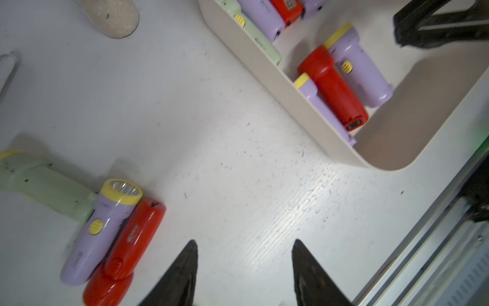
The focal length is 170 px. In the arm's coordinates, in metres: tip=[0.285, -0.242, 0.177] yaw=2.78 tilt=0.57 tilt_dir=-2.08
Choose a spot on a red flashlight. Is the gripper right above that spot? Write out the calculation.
Red flashlight: pixel (342, 101)
Going straight down, the gripper lands at: (233, 196)
Gap right in the image ≈ 0.152 m
Gap up in the image ≈ 0.127 m
Image right, in the arm's axes = (cos(yaw), sin(yaw)) = (cos(2.78), sin(2.78)) = (-0.935, 0.354)
Image up, in the arm's axes = (-sin(yaw), cos(yaw)) = (-0.354, -0.935)
Move = gap right * image right + gap up * image up = 0.152 * (-0.935, 0.354) + 0.127 * (-0.354, -0.935) = (-0.187, -0.065) m
Target = tip + move = (0.285, -0.242) + (-0.187, -0.065) = (0.098, -0.307) m
Distance to move = sqrt((-0.187)^2 + (-0.065)^2) = 0.198 m
Lined up (within 0.02 m)? 0.198 >= 0.02, so no
